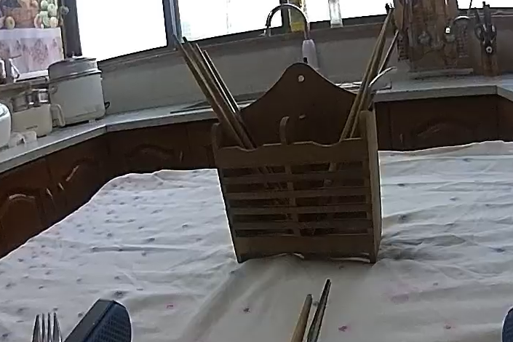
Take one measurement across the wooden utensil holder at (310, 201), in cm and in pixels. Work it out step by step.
True size: about 14.1 cm
Opposite edges: (223, 199), (379, 185)
Apparent size = sqrt((379 - 223)^2 + (199 - 185)^2) = 157 px
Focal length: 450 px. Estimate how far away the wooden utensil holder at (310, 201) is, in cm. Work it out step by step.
Depth = focal length * true size / apparent size = 450 * 14.1 / 157 = 40.4 cm
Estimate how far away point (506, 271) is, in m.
0.327
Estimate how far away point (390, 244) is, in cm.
41.5
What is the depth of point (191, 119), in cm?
149.7
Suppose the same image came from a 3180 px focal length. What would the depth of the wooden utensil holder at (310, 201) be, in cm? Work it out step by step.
Depth = focal length * true size / apparent size = 3180 * 14.1 / 157 = 285.6 cm
